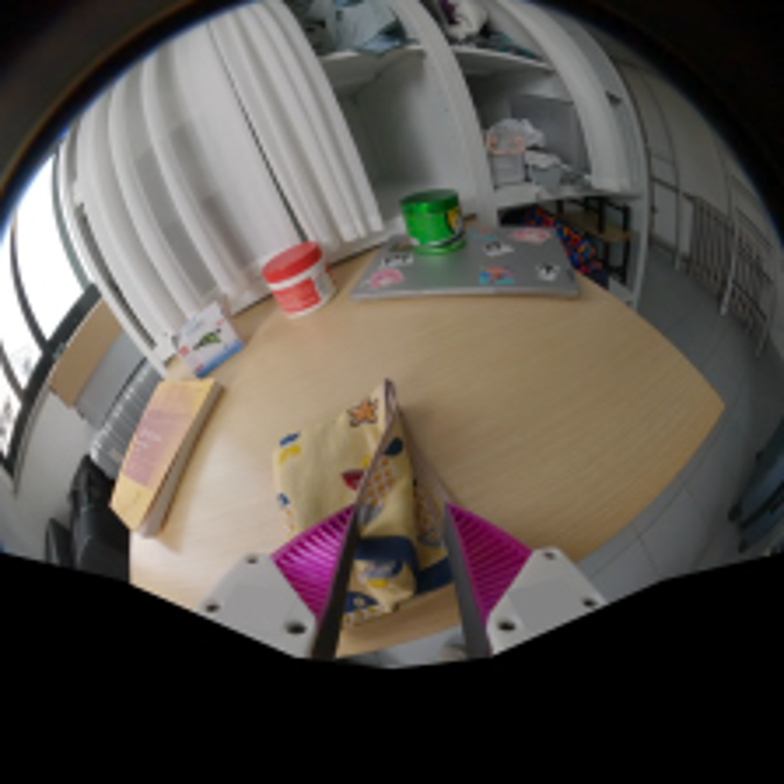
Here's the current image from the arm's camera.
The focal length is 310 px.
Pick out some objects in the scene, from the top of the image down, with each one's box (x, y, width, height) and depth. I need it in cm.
gray storage basket: [490, 154, 35, 32]; 51.5 cm
gray storage basket: [528, 164, 36, 28]; 50.1 cm
white shelf: [494, 182, 143, 28]; 54.2 cm
green container: [402, 189, 64, 67]; 38.9 cm
silver laptop: [350, 228, 231, 73]; 38.2 cm
red and white container: [262, 242, 74, 76]; 40.5 cm
small white box: [175, 301, 70, 77]; 40.4 cm
yellow book: [112, 378, 108, 158]; 34.6 cm

